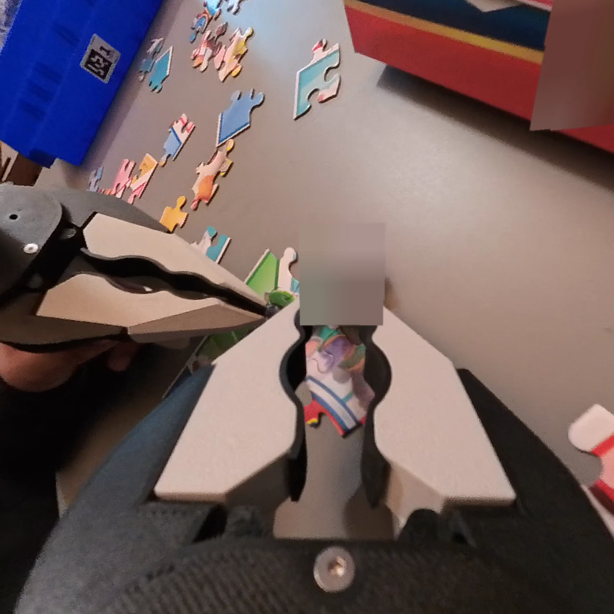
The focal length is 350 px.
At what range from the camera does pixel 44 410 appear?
0.265 m

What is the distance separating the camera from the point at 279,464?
0.223 feet

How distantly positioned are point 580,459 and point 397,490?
0.073 meters

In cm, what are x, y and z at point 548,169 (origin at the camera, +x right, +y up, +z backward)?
(9.1, 5.1, -12.6)

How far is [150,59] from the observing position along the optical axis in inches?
17.27

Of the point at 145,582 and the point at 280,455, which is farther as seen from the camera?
the point at 280,455

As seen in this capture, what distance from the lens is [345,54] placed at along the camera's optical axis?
0.719 feet

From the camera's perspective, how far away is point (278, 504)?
71 millimetres

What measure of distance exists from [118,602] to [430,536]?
0.046 metres

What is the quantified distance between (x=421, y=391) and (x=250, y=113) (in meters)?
0.258

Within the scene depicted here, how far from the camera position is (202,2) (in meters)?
0.382

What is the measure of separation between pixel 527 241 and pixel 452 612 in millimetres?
122

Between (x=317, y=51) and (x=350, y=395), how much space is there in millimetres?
220

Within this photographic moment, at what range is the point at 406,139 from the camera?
6.80 inches

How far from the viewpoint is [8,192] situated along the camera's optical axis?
198mm

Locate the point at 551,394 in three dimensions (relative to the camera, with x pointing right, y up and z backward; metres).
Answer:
(0.081, -0.029, -0.106)

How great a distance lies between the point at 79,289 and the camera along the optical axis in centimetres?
18.0

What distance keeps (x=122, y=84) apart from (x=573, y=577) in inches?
23.92

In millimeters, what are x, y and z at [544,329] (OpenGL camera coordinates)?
(82, -8, -113)
